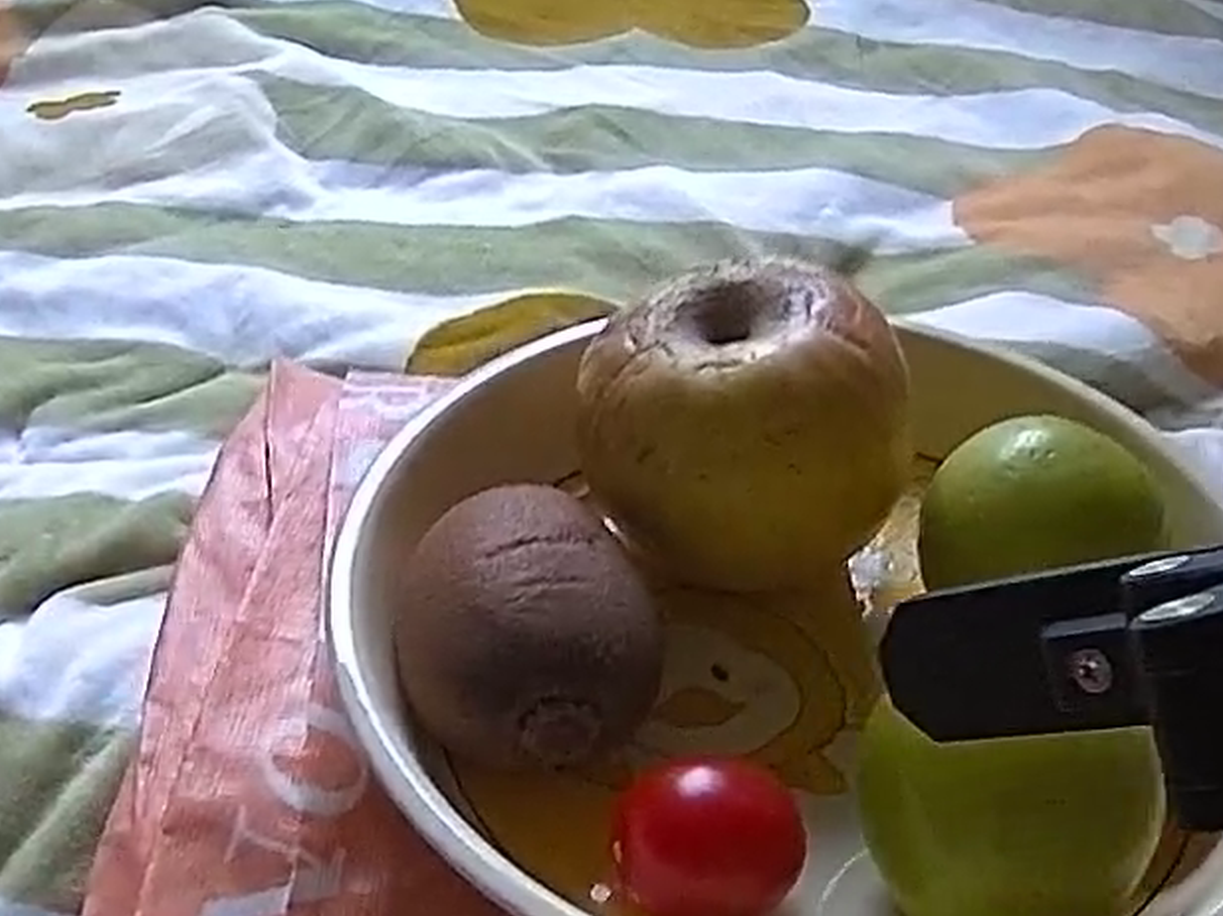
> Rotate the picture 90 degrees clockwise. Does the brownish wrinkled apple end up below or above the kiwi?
below
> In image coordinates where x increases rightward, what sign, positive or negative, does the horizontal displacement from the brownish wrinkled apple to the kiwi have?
negative
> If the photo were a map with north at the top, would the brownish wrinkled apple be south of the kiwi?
no
